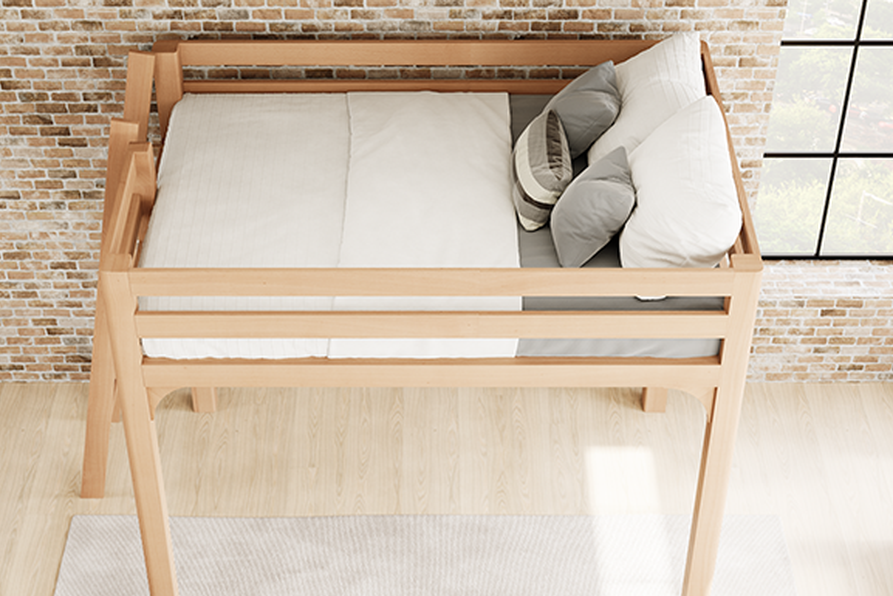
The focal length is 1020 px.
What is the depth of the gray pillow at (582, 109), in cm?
317.0
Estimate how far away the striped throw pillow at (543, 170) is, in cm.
300.2
